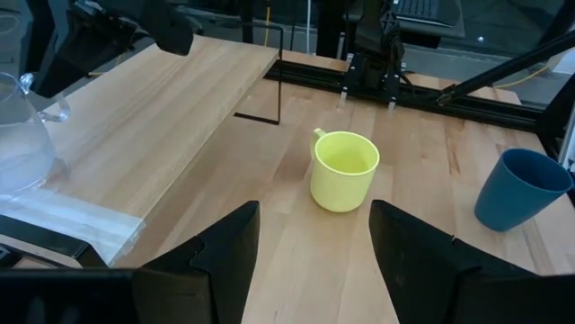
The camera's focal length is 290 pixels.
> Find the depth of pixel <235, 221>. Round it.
Maybe 9 cm.
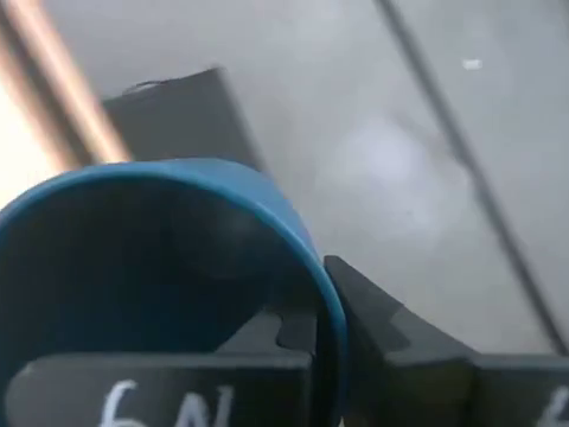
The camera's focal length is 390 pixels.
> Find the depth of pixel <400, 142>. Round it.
Maybe 135 cm.
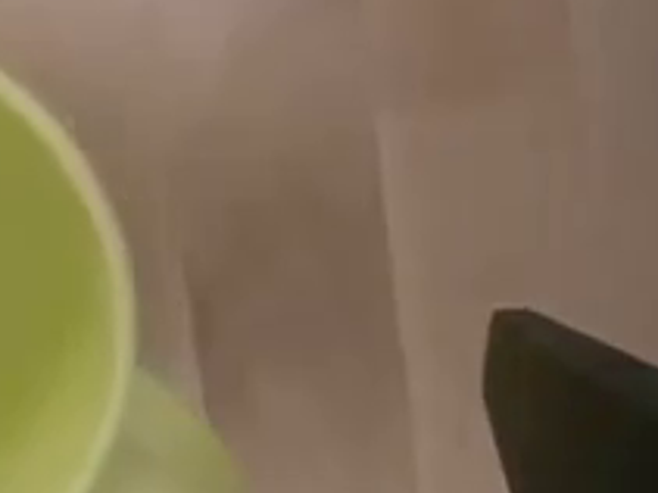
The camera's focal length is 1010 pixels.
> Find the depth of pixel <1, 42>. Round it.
Maybe 22 cm.
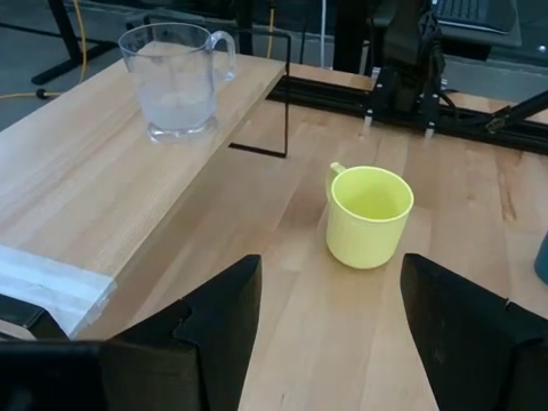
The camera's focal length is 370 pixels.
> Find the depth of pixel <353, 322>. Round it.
Maybe 37 cm.
